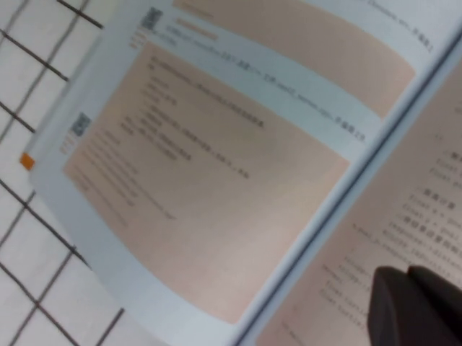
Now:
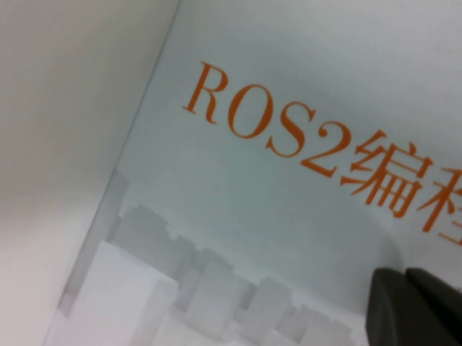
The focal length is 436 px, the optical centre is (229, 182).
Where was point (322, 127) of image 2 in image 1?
out of view
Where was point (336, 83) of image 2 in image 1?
out of view
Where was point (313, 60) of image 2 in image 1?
out of view
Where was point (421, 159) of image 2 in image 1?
out of view
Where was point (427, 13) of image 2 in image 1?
out of view
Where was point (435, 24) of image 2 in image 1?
out of view
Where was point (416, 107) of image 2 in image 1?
out of view
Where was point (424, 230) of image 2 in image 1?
out of view
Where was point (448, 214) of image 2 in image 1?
out of view
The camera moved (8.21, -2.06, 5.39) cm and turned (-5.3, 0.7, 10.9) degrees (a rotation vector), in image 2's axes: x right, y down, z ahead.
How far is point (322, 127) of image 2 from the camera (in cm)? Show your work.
In image 1: out of view, so can't triangulate
Depth by eye: about 12.9 cm
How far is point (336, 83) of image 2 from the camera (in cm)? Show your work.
In image 1: out of view, so can't triangulate
Depth by eye: about 12.8 cm
